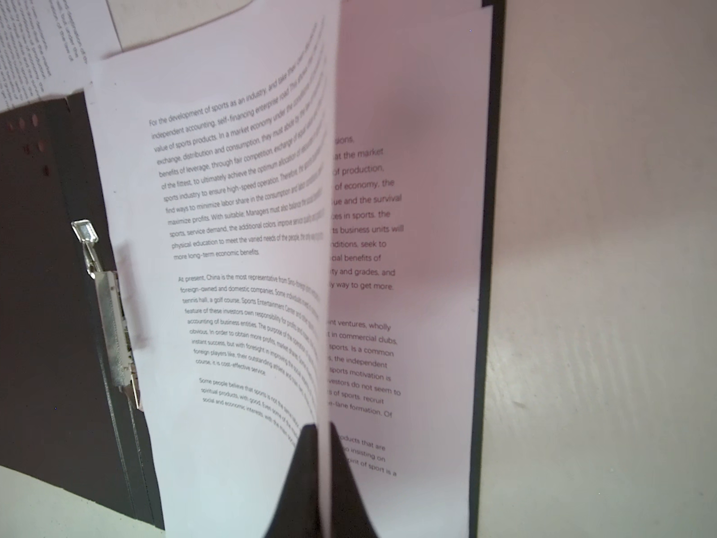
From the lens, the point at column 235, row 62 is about 5.6 inches away.
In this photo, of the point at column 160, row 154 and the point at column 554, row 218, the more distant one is the point at column 160, row 154.
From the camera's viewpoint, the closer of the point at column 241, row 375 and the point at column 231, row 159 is the point at column 231, row 159.
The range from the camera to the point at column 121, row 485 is 9.0 inches.
